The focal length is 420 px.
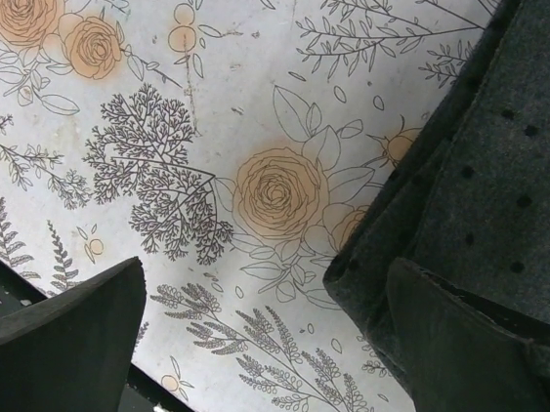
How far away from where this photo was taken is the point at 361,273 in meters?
0.154

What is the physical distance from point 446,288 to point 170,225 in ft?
0.398

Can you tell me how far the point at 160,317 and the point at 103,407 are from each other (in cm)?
8.3

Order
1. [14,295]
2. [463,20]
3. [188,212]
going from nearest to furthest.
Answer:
[463,20] → [188,212] → [14,295]

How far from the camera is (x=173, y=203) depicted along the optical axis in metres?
0.187

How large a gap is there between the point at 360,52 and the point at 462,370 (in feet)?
0.401

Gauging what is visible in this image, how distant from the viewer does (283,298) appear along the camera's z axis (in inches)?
7.15

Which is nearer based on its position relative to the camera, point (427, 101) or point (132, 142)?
point (427, 101)

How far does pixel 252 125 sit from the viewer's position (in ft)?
0.583

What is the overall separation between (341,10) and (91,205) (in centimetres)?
13.8

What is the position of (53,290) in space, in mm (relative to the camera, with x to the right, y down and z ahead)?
(-109, 41, 203)

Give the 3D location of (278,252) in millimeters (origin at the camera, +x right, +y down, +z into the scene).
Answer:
(2, 20, 180)

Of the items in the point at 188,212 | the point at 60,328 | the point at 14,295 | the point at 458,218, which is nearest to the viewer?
the point at 60,328

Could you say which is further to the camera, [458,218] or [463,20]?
[463,20]

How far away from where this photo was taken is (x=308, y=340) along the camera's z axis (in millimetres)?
181

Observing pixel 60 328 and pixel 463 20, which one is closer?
pixel 60 328

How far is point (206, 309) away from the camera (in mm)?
189

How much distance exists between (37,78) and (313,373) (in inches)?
7.23

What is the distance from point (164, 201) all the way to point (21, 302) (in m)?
0.094

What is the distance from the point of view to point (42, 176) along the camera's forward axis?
0.199 meters

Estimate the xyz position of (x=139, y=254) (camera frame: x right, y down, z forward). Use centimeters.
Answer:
(-6.3, 2.2, 19.3)

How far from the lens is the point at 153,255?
0.192 metres

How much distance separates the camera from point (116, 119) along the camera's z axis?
189 mm
